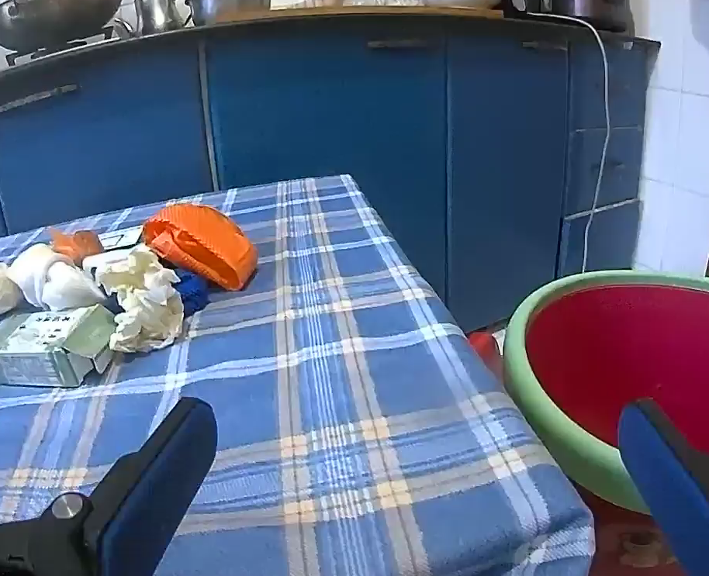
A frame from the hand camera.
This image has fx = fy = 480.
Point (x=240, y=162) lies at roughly 30.3 in from the camera.
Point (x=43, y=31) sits 26.3 in from the camera.
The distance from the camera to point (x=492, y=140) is 38.5 in.
